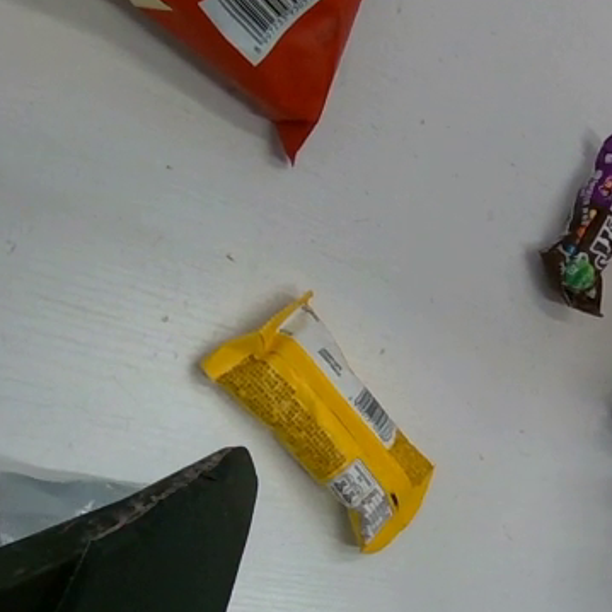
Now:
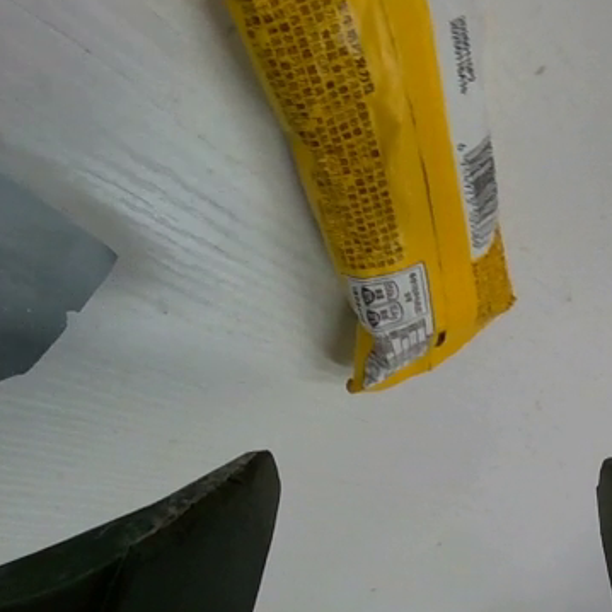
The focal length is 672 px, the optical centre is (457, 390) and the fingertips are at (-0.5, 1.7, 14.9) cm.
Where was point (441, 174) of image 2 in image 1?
[345, 413]
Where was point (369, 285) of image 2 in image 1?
[336, 480]
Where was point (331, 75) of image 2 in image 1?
[275, 394]
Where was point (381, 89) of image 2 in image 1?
[299, 390]
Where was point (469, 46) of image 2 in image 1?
[333, 357]
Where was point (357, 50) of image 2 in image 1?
[281, 380]
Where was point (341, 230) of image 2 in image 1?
[311, 460]
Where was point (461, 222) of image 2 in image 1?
[369, 431]
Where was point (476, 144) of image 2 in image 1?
[358, 394]
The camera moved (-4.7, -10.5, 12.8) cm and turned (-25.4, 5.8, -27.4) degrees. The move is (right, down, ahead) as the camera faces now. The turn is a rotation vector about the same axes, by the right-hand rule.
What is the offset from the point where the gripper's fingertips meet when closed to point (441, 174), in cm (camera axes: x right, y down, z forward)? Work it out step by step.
Same point in image 1: (345, 413)
Lens distortion: small
With the camera's turn undone = (345, 413) rotated by (25.4, -5.8, 27.4) degrees = (339, 25)
Disparity in y = 25 - 174 = -149 px
Pixels from centre = 25 - 390 = -365 px
Depth = (focal length · move down - pixels from centre · move ahead) / disparity = (672 · (-10.5) - (-365) · 12.8) / (-149) = (-7056 - (-4672)) / (-149) = -2384 / (-149) = 16.0 cm
Right of the camera = (x - centre x) · depth / focal length = (441 - 457) · 16.0 / 672 = -0.4 cm
Down from the camera = (y - centre y) · depth / focal length = (174 - 390) · 16.0 / 672 = -5.1 cm
Offset = (right, down, depth) - fingertips = (-0.4, -5.1, 16.0) - (-0.5, 1.7, 14.9) = (0.1, -6.8, 1.1) cm
If I closed now, would that point be between the fingertips? no
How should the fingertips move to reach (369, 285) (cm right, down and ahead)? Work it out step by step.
Same point in image 1: (336, 480)
Lens distortion: small
With the camera's turn undone = (336, 480) rotated by (25.4, -5.8, 27.4) degrees = (301, 93)
Disparity in y = 93 - 285 = -192 px
Pixels from centre = 93 - 390 = -297 px
Depth = (focal length · move down - pixels from centre · move ahead) / disparity = (672 · (-10.5) - (-297) · 12.8) / (-192) = (-7056 - (-3801.6)) / (-192) = -3254.4 / (-192) = 16.9 cm
Right of the camera = (x - centre x) · depth / focal length = (369 - 457) · 16.9 / 672 = -2.2 cm
Down from the camera = (y - centre y) · depth / focal length = (285 - 390) · 16.9 / 672 = -2.6 cm
Offset = (right, down, depth) - fingertips = (-2.2, -2.6, 16.9) - (-0.5, 1.7, 14.9) = (-1.7, -4.3, 2.0) cm
If I closed now, would that point be between the fingertips? no
